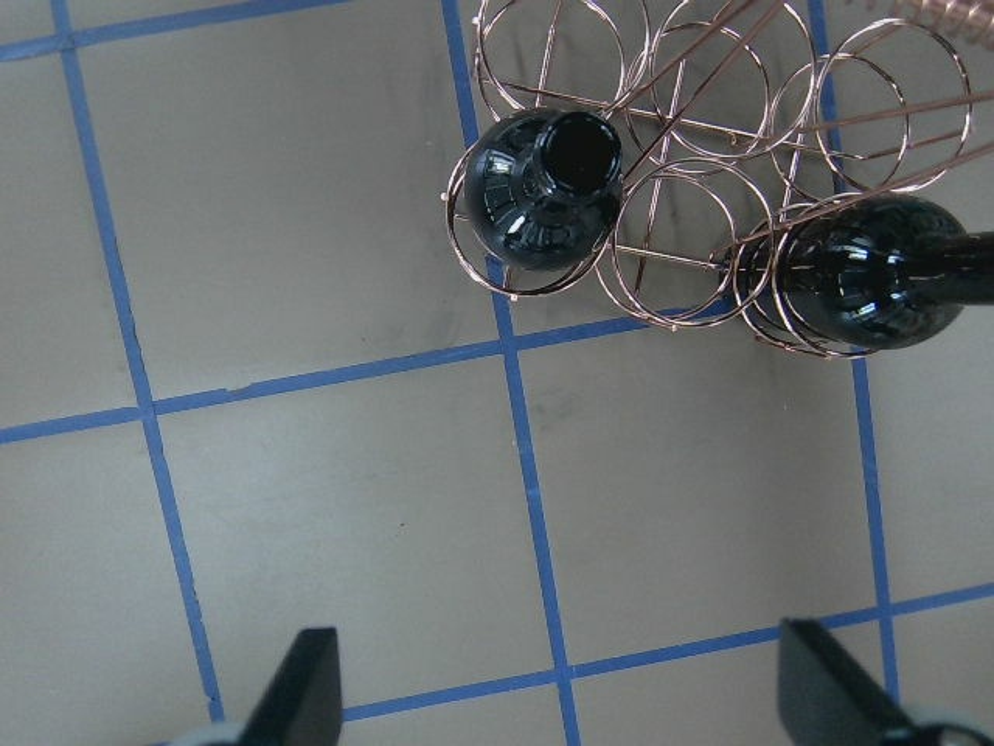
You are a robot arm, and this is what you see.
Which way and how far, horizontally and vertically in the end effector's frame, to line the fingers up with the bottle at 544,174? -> 0.2 centimeters right and 11.2 centimeters up
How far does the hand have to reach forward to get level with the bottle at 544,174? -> 7.8 centimeters
